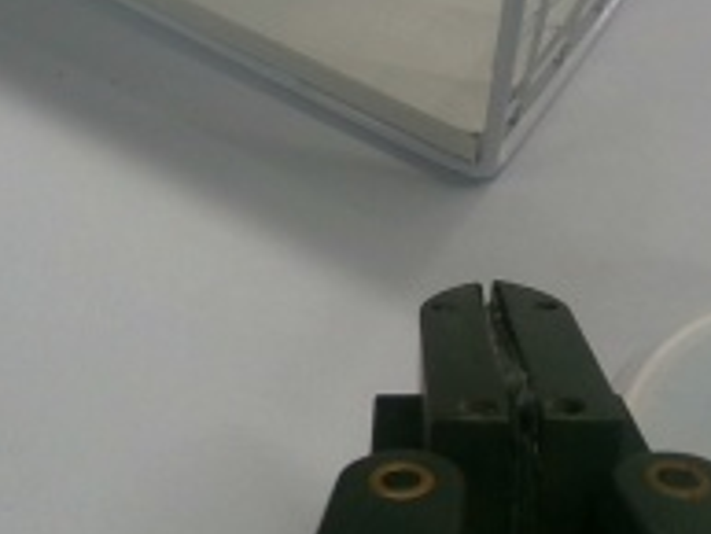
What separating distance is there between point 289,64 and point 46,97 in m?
0.067

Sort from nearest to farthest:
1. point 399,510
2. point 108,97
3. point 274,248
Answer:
point 399,510 < point 274,248 < point 108,97

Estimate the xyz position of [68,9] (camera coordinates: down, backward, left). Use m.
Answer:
(-0.074, -0.239, 0.082)

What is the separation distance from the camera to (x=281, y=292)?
0.616 ft

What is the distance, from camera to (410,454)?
0.244 ft

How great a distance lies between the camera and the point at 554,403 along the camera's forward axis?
0.261 feet

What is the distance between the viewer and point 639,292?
0.183 meters

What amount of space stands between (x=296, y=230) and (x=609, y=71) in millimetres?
98

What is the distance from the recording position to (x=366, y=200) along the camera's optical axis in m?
0.200

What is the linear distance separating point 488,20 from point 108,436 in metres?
0.138

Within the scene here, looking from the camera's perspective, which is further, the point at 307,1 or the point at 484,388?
the point at 307,1

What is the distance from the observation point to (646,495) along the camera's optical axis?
0.066 m

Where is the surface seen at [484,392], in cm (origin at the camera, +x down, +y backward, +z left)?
(1.3, -8.3, -1.4)

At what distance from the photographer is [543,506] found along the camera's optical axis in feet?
0.248

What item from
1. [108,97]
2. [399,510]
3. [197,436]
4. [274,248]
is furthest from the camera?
[108,97]

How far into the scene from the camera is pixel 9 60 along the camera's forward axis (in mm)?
230

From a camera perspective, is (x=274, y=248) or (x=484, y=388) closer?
(x=484, y=388)

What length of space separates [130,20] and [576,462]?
0.660 feet

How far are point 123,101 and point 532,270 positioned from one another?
4.61 inches

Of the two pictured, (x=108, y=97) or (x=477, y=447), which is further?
(x=108, y=97)

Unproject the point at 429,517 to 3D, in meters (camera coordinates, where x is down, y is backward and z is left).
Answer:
(0.021, -0.065, -0.006)

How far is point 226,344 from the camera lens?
0.182 metres

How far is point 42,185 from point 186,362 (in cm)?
6.4
